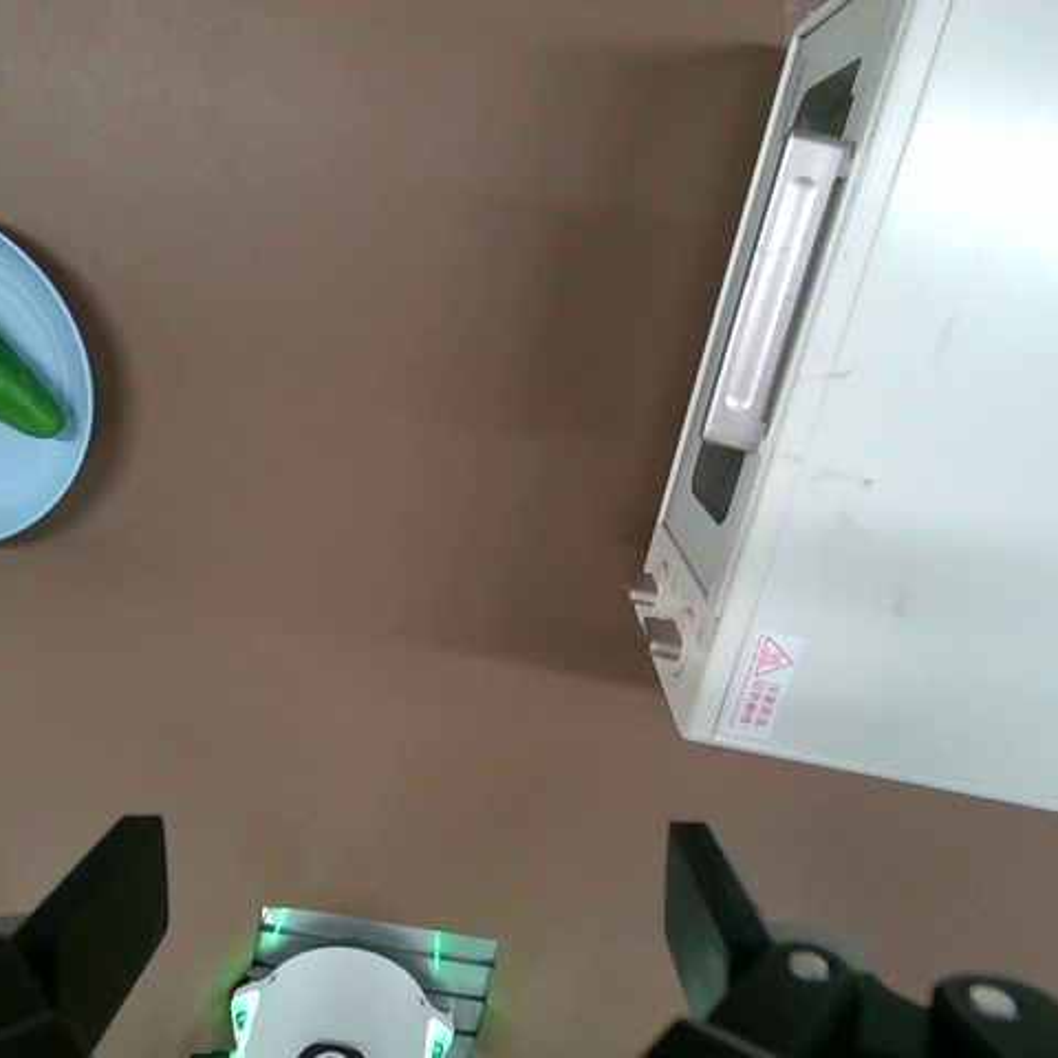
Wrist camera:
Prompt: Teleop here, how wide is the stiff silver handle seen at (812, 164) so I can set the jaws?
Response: approximately 24 mm

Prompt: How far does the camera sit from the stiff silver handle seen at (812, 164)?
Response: approximately 349 mm

